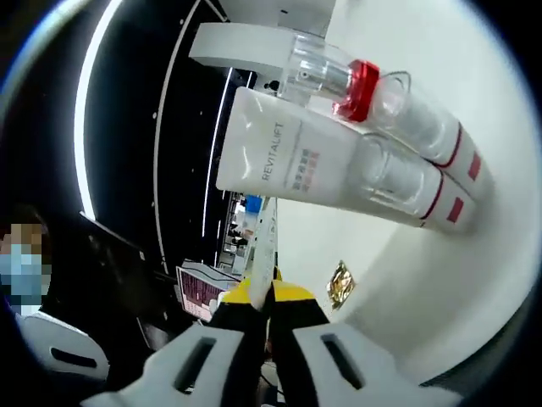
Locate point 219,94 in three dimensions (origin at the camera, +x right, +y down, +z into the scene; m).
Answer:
(-1.144, -2.516, 3.488)

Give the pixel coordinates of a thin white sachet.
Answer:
[264, 246]

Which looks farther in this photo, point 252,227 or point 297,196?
point 252,227

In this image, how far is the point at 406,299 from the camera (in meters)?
0.12

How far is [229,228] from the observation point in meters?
5.86

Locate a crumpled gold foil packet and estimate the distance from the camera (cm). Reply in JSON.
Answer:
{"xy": [341, 284], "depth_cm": 24.4}

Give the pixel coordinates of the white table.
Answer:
[457,80]

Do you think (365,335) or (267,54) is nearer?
(365,335)

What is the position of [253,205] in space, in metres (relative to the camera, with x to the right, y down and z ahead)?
(-0.265, 0.048, 3.075)

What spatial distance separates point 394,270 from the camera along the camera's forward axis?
147 millimetres

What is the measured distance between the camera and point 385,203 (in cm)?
6.4

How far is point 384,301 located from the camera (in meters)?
0.14

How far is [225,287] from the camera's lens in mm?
529

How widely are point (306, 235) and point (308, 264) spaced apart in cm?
9.3

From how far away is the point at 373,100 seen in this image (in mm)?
64

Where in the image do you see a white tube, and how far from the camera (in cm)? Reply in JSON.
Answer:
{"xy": [284, 161], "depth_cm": 9.1}

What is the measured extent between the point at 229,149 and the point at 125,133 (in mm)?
2498

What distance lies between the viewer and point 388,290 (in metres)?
0.14

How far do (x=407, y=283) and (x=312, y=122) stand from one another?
17.0cm

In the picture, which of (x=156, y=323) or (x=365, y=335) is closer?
(x=365, y=335)

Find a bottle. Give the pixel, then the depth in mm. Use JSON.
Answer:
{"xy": [398, 106], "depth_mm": 47}

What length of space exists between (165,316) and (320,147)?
83.1cm
